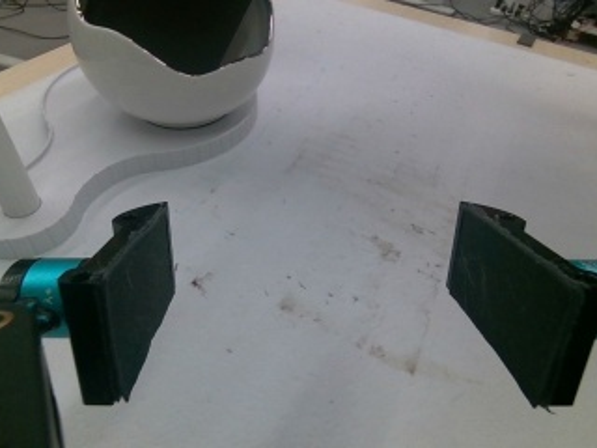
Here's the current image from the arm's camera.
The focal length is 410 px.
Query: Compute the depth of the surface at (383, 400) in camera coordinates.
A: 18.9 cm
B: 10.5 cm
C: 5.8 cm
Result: A
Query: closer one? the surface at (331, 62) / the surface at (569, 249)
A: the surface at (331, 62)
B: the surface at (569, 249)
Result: B
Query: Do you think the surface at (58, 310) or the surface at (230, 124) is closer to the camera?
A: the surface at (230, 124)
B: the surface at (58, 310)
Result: B
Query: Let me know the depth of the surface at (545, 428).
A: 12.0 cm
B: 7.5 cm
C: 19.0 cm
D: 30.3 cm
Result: C
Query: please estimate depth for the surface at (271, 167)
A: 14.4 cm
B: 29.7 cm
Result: B
